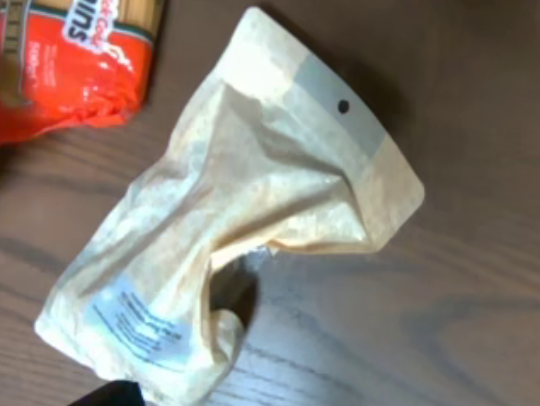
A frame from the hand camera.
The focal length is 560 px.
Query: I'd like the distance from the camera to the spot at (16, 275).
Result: 35.5 centimeters
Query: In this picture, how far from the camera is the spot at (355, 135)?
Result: 29.6 centimeters
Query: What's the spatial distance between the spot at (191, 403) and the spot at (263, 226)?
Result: 10.3 centimeters
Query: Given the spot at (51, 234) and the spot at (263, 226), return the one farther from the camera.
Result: the spot at (51, 234)
